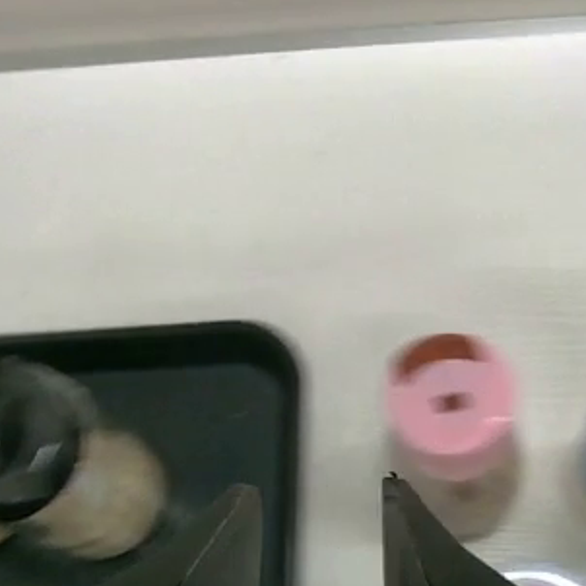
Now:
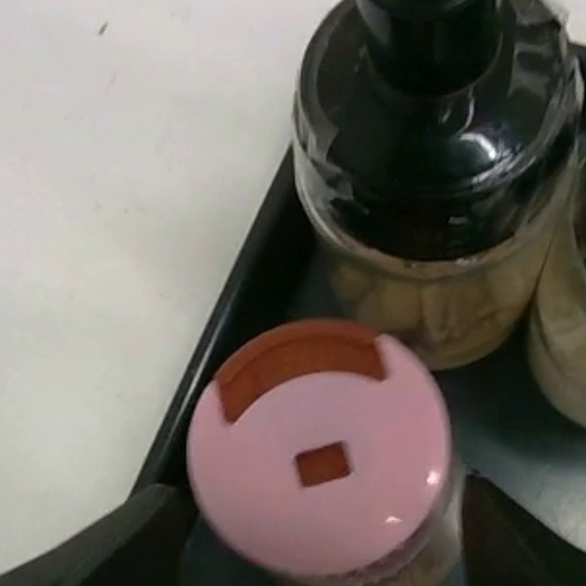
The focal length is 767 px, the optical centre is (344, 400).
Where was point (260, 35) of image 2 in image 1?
out of view
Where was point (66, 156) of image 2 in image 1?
out of view
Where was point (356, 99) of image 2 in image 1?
out of view
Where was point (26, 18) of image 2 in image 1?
out of view
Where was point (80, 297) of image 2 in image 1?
out of view
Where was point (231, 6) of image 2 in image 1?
out of view
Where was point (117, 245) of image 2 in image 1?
out of view
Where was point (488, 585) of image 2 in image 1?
on the gripper
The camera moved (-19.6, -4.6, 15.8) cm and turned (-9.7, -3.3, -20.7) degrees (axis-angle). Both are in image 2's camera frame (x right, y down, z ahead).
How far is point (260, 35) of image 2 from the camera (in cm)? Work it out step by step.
Match in image 1: out of view, so can't triangulate
Estimated depth ≈ 28.5 cm
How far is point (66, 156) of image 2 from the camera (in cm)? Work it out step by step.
Match in image 1: out of view, so can't triangulate
Estimated depth ≈ 28.1 cm
